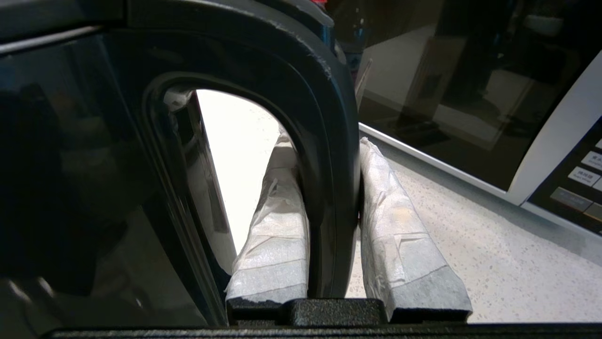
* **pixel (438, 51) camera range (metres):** 0.32
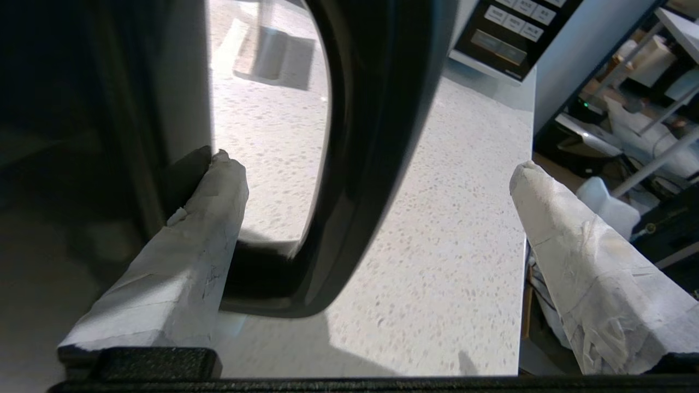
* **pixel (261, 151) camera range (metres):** 0.30
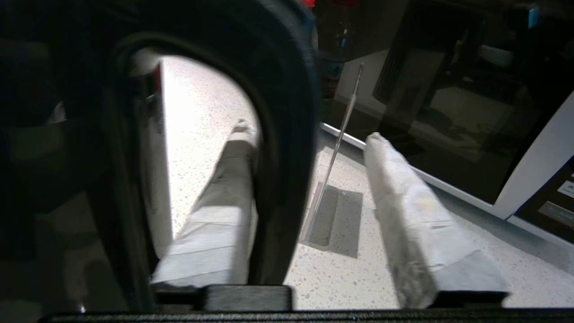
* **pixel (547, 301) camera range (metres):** 0.28
